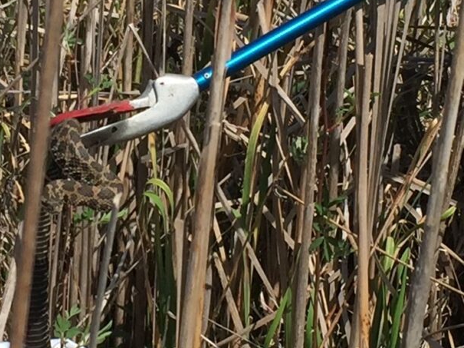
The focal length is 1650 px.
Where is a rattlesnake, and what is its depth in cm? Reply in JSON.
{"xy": [37, 346], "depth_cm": 171.0}
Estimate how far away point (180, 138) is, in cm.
199.1
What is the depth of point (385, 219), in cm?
205.0
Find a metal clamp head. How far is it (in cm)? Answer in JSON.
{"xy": [149, 111], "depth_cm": 151.5}
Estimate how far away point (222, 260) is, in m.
2.09
